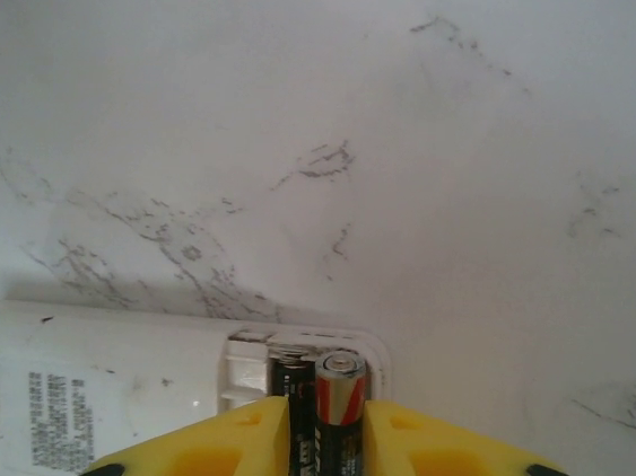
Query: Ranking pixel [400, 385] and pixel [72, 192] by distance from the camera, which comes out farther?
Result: pixel [72, 192]
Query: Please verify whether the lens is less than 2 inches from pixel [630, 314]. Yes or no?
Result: no
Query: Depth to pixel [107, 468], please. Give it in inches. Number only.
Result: 2.4
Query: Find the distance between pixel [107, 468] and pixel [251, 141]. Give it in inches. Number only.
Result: 3.1
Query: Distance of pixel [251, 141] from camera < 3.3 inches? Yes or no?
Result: no
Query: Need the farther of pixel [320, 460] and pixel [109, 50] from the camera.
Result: pixel [109, 50]
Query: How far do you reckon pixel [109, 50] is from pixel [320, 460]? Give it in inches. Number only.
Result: 4.8
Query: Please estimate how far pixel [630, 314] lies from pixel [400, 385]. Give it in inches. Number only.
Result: 2.0
